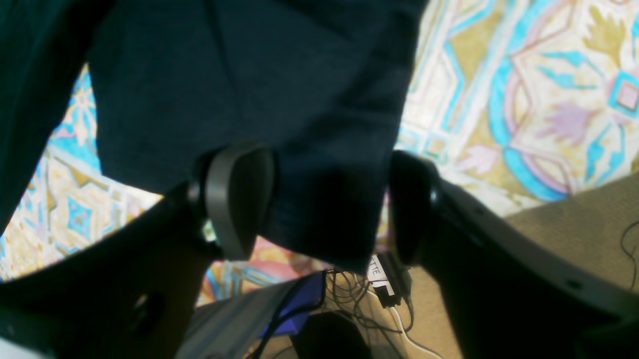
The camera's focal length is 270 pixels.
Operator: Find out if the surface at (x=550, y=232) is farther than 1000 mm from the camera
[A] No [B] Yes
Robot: A
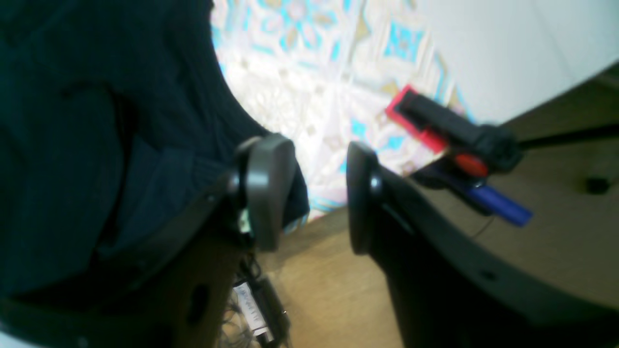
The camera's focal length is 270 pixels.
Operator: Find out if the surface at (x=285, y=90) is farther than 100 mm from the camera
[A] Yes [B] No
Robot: A
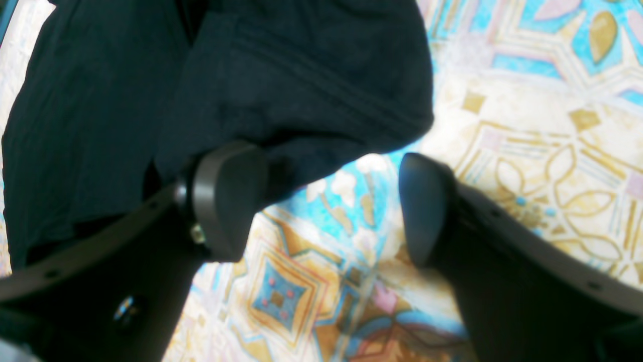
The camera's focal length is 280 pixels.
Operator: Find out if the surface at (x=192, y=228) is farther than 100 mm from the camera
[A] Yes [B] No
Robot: B
